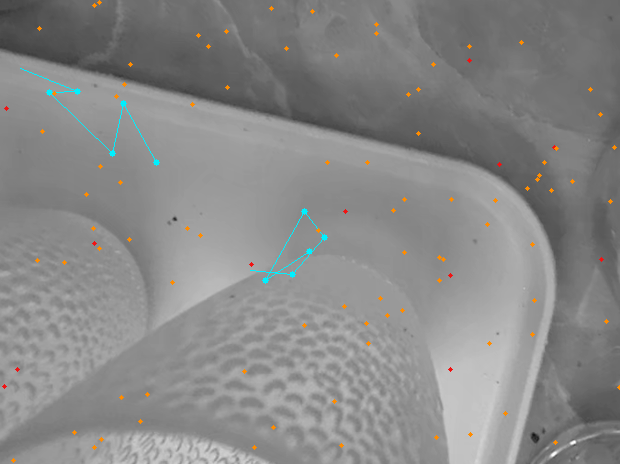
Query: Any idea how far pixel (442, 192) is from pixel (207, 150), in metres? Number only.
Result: 0.067
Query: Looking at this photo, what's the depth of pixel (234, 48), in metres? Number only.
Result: 0.182
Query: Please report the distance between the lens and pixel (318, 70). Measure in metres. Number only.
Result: 0.178
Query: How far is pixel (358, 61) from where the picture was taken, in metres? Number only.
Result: 0.175
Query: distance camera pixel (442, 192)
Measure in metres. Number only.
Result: 0.172
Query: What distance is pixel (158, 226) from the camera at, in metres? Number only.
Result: 0.194
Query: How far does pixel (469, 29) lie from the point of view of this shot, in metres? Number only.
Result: 0.167
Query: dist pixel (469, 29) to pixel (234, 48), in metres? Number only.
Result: 0.066
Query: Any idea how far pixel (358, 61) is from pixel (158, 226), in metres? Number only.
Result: 0.073
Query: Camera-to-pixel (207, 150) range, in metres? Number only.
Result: 0.186
